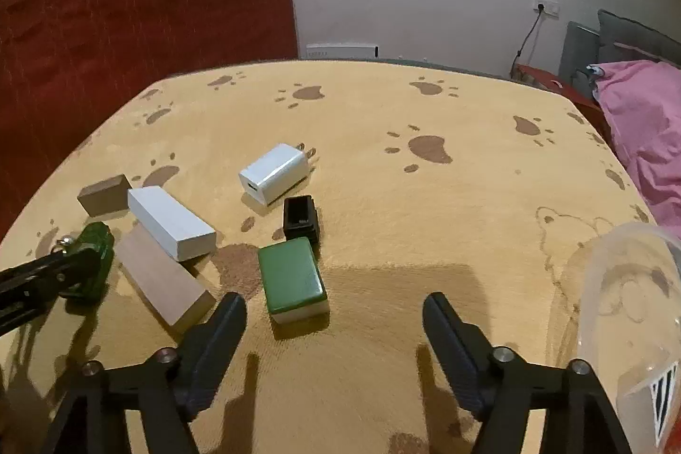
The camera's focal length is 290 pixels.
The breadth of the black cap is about 2.0 cm.
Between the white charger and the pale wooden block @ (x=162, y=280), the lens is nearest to the pale wooden block.
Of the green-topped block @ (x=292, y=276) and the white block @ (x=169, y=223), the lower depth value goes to the green-topped block.
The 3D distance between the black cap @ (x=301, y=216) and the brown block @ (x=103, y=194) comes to 18.7 cm.
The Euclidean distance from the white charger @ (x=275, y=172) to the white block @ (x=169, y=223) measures 7.8 cm.
